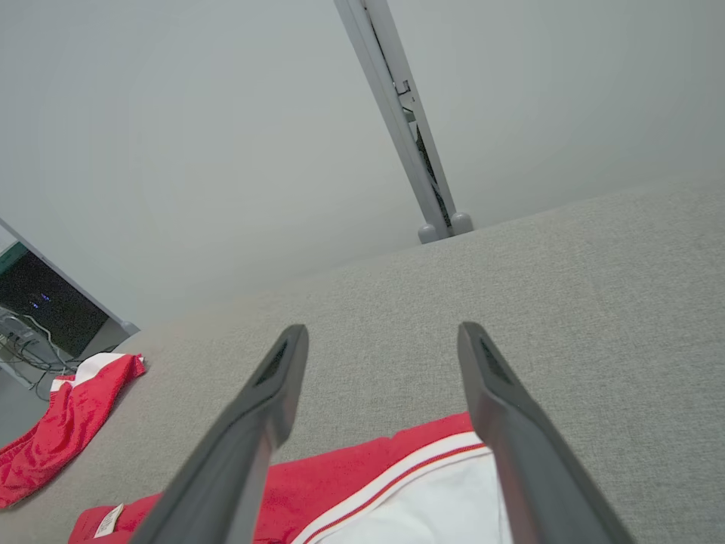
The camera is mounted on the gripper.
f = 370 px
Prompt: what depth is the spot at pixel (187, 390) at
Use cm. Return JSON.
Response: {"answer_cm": 45.0}

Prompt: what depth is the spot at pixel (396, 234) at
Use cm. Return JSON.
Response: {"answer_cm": 80.2}

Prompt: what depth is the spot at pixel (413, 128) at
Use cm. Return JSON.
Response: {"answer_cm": 67.4}

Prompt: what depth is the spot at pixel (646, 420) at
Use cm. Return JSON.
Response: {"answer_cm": 21.4}

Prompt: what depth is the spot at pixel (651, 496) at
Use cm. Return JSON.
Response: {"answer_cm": 18.5}

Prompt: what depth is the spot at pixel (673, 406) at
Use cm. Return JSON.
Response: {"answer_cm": 21.3}

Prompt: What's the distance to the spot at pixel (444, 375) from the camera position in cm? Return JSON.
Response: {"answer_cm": 30.0}

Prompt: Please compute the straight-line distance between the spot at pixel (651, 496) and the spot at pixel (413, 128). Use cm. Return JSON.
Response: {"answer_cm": 62.0}

